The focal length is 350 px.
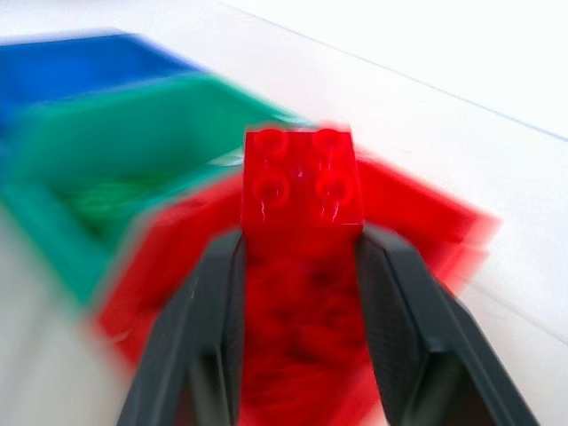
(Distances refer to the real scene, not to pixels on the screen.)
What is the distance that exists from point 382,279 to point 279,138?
0.048 meters

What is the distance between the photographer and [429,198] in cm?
21.0

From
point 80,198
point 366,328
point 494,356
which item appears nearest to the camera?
point 494,356

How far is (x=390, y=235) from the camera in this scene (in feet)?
0.280

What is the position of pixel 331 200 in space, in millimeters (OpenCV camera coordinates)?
(14, -3, 93)

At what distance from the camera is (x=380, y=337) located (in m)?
0.073

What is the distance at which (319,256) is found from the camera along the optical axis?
10.1 centimetres

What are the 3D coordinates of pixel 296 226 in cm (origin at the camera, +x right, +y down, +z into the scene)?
(0.5, 0.4, 9.0)

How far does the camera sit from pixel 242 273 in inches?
3.28

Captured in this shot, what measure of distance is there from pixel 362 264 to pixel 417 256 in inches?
0.73

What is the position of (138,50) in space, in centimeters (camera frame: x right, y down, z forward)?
(-13.9, -16.1, 34.5)

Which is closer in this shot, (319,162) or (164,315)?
(164,315)

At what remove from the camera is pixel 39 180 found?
0.214 metres

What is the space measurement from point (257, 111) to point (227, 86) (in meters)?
0.036

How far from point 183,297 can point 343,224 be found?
0.144 ft

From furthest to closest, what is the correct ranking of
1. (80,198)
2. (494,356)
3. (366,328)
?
(80,198), (366,328), (494,356)

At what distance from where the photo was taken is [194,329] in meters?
0.060

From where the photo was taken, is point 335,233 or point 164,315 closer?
point 164,315

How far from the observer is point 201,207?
15.5cm

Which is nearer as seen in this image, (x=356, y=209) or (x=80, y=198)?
(x=356, y=209)

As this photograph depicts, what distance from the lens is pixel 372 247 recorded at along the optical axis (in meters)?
0.082

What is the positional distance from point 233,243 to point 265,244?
1.4cm
